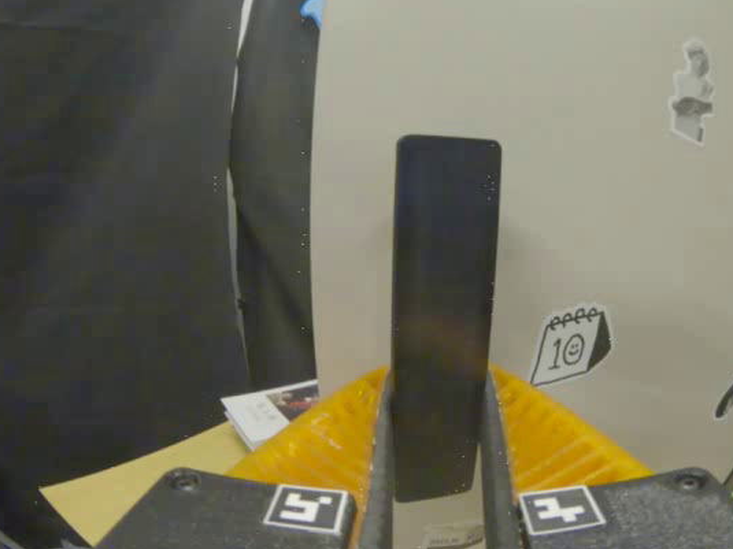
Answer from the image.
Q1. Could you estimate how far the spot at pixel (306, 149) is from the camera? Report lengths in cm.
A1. 102.1 cm

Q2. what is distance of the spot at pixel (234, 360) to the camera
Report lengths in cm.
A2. 119.6 cm

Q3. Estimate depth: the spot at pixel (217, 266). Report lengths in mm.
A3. 1114 mm

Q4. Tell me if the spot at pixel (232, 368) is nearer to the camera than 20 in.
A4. no

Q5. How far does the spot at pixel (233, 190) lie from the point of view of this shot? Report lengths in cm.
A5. 112.0 cm

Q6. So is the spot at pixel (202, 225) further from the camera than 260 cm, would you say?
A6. no

